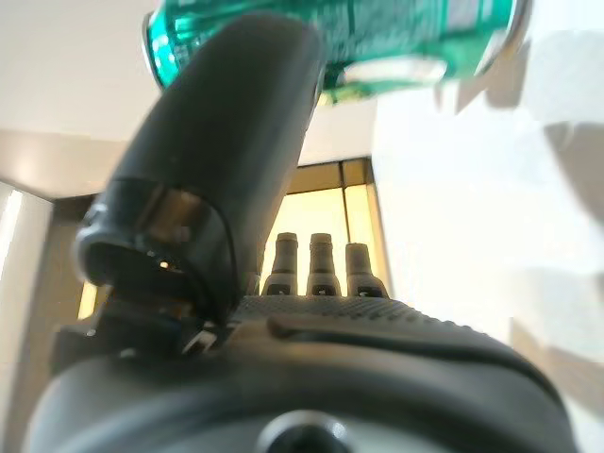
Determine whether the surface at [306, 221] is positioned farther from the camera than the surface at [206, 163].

Yes

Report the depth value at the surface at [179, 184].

5 centimeters

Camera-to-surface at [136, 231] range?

5 centimeters

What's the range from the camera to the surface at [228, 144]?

6 centimeters

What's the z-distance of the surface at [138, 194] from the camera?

5 centimeters

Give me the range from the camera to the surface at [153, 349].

5 centimeters

